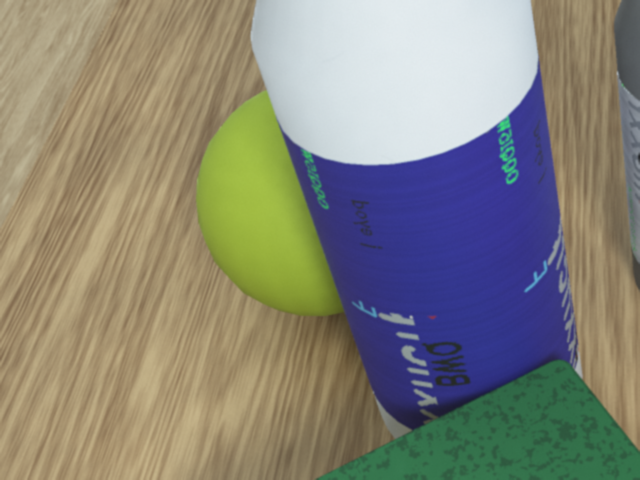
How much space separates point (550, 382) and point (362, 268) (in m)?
0.061

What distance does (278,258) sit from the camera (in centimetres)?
34.0

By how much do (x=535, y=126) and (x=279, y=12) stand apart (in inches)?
2.60

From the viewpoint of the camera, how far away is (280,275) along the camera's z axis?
343mm

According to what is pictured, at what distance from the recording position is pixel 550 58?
0.453 meters

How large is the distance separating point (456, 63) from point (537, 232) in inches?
2.45

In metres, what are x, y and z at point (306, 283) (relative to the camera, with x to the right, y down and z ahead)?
(-0.004, 0.013, 0.344)

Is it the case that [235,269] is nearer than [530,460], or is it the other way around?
[530,460]

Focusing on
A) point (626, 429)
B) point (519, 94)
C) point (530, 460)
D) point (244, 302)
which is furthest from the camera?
point (244, 302)

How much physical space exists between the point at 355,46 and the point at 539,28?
10.23 inches

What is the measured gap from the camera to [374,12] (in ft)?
0.738

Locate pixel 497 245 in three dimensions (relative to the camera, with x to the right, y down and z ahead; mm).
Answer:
(42, 1, 267)

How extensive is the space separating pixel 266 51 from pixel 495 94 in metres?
0.051

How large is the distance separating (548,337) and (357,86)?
0.104 m

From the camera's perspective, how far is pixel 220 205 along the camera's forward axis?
346 mm

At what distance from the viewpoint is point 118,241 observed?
43.9 cm

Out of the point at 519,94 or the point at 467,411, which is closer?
the point at 519,94

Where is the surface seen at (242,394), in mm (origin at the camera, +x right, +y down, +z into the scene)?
(-26, 51, 368)

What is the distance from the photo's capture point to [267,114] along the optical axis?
34.9 centimetres

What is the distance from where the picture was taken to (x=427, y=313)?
27.9cm

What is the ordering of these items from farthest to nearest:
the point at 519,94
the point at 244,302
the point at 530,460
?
the point at 244,302
the point at 530,460
the point at 519,94

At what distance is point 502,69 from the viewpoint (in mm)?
238

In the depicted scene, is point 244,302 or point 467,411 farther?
point 244,302
